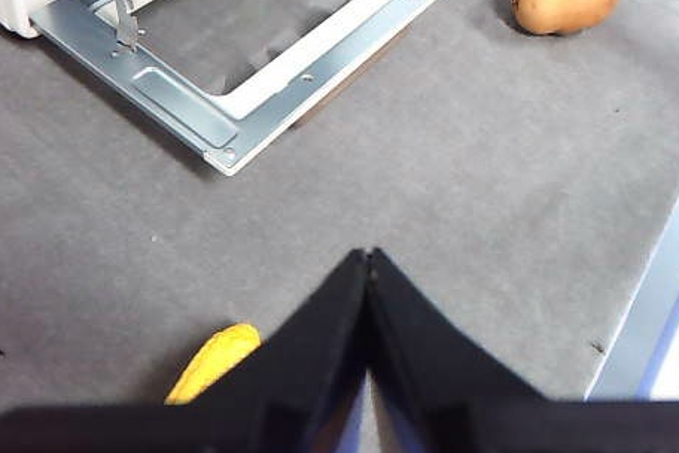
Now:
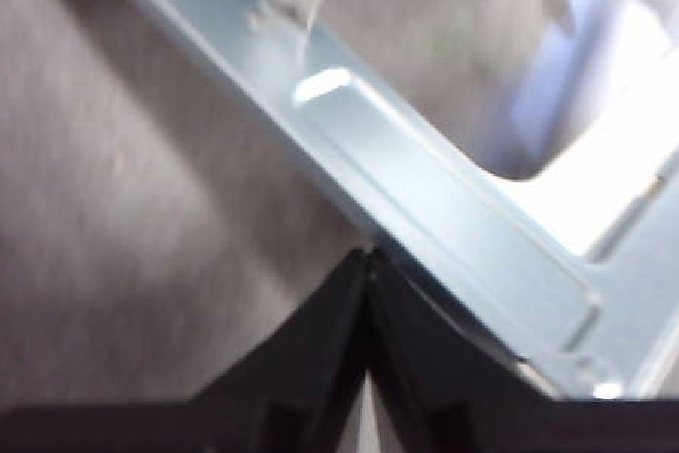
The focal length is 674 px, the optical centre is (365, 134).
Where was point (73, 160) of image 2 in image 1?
[70, 114]
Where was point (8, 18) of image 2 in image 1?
[31, 68]
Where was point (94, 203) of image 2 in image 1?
[82, 128]
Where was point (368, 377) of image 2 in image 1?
on the gripper
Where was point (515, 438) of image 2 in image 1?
on the gripper
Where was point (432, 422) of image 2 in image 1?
on the gripper
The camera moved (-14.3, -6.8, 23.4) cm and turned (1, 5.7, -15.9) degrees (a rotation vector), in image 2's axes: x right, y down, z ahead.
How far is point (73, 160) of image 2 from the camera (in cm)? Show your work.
In image 1: (70, 114)
Lens distortion: small
Without the rotation = (70, 114) rotated by (-1, -5.7, 15.9) degrees = (4, 31)
Shift in y = 31 − 160 = -129 px
Pixels from centre = 31 − 134 = -103 px
Depth = (focal length × move down − pixels from centre × move ahead) ÷ shift = (674 × (-6.8) − (-103) × 23.4) ÷ (-129) = (-4583.2 − (-2410.2)) ÷ (-129) = -2173 ÷ (-129) = 16.8 cm
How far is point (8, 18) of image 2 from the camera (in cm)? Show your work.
In image 1: (31, 68)
Lens distortion: small
Without the rotation = (31, 68) rotated by (-1, -5.7, 15.9) degrees = (-24, -27)
Shift in y = -27 − 18 = -45 px
Pixels from centre = -27 − 134 = -161 px
Depth = (focal length × move down − pixels from centre × move ahead) ÷ shift = (674 × (-6.8) − (-161) × 23.4) ÷ (-45) = (-4583.2 − (-3767.4)) ÷ (-45) = -815.8 ÷ (-45) = 18.1 cm
